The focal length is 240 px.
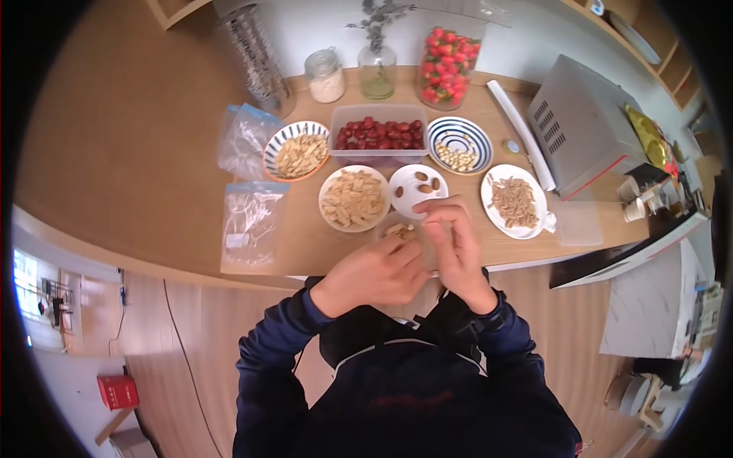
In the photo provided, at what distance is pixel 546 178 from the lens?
1.559 ft

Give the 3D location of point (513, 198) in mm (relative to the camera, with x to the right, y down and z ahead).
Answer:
(331, -71, 476)

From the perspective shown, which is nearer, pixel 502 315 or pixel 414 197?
pixel 502 315

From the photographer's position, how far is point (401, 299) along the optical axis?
0.820 ft

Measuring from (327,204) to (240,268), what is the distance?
9.98 inches

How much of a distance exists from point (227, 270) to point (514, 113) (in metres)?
0.880

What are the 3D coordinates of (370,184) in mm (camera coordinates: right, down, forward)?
(-5, -94, 496)

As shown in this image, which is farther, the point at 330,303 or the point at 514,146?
the point at 514,146

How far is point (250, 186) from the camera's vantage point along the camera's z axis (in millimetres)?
498

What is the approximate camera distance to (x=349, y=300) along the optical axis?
274mm

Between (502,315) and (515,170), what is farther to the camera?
(515,170)

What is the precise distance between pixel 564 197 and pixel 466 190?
291 millimetres

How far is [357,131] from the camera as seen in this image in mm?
556

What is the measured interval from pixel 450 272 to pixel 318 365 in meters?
0.537

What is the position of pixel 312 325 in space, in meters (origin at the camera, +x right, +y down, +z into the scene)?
(-0.080, 0.131, 0.289)

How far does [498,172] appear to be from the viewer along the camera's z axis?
0.501m

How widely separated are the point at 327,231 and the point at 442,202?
310mm

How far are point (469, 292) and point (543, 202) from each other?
0.394 metres

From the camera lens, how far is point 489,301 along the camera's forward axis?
0.945 ft

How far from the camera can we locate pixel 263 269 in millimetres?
481

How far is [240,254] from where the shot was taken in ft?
1.569
